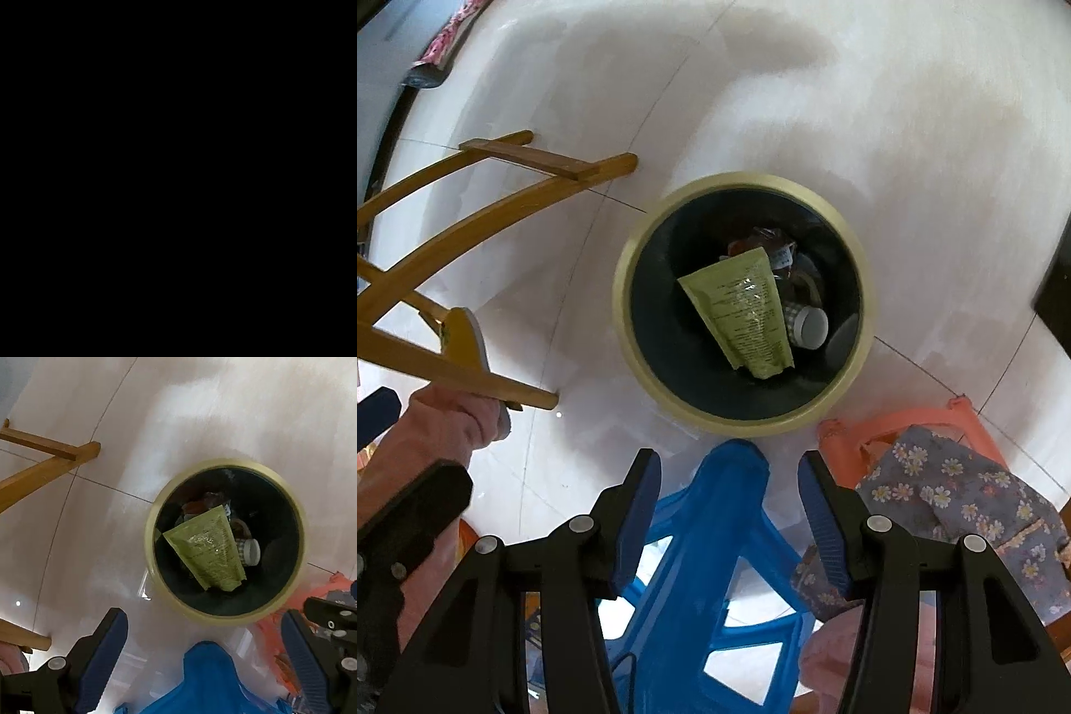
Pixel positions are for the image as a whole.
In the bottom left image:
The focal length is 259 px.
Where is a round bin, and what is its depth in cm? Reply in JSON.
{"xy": [225, 618], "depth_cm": 36.6}
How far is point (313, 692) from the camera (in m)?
0.077
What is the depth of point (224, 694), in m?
0.456
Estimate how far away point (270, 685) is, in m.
0.649
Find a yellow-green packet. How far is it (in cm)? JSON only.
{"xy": [209, 551], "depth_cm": 47.2}
